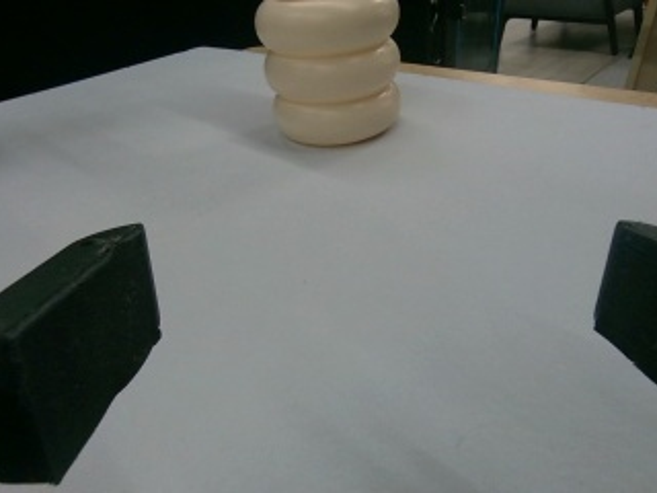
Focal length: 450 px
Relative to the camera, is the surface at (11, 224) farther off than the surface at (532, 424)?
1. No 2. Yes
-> 2
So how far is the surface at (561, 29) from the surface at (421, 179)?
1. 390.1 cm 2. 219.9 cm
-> 1
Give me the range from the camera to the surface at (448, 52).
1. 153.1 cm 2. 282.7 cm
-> 1
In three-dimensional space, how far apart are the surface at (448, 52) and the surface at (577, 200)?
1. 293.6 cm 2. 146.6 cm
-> 2
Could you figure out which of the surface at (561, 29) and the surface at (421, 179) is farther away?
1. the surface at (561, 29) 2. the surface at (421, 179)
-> 1
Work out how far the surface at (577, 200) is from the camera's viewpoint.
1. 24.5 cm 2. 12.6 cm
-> 1
